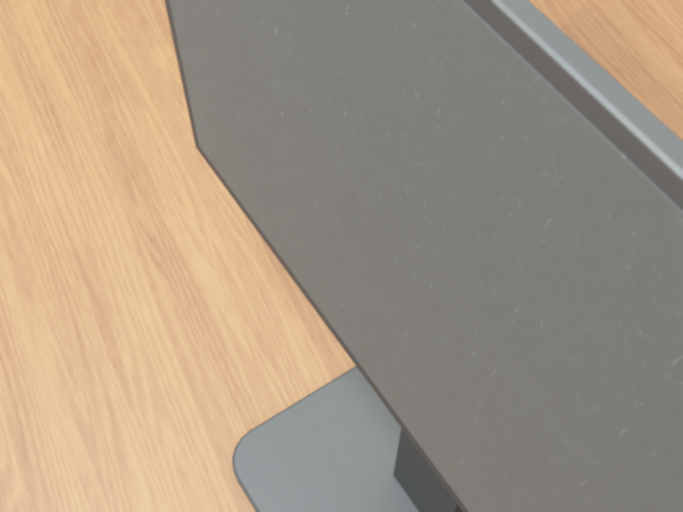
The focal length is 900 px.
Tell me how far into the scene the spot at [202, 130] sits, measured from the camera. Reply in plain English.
The z-distance from the camera to the spot at [202, 130] is 0.560 m.
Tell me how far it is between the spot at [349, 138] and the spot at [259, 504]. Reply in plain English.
A string stretched from the spot at [349, 138] to the spot at [259, 504] would measure 0.331 m.
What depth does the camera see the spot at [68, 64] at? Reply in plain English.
The estimated depth of the spot at [68, 64] from the camera is 0.824 m.
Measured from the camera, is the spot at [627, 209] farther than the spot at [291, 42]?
Nope.
